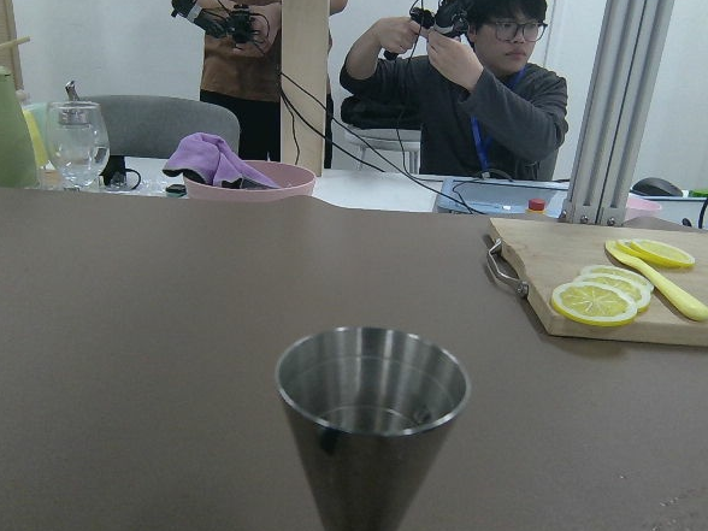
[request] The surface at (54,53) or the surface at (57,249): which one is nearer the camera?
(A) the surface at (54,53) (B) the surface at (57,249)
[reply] (B) the surface at (57,249)
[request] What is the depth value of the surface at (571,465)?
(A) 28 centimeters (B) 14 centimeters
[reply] (A) 28 centimeters
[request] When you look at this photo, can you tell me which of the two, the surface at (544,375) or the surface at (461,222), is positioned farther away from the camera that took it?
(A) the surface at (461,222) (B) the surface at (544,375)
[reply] (A) the surface at (461,222)
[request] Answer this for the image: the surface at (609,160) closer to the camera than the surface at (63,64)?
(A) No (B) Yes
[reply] (B) Yes
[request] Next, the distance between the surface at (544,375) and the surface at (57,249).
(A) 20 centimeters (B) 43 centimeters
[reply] (B) 43 centimeters
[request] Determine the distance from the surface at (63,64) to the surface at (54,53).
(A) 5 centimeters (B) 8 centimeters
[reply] (A) 5 centimeters
